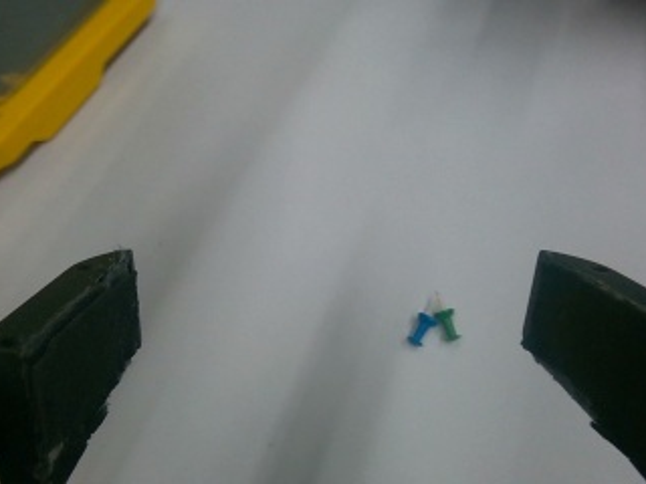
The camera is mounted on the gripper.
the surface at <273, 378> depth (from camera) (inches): 7.2
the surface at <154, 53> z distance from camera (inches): 10.8
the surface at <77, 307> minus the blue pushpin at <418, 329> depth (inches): -5.0
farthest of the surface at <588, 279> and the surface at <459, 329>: surface at <459, 329>
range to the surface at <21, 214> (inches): 8.4
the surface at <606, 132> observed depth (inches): 10.4
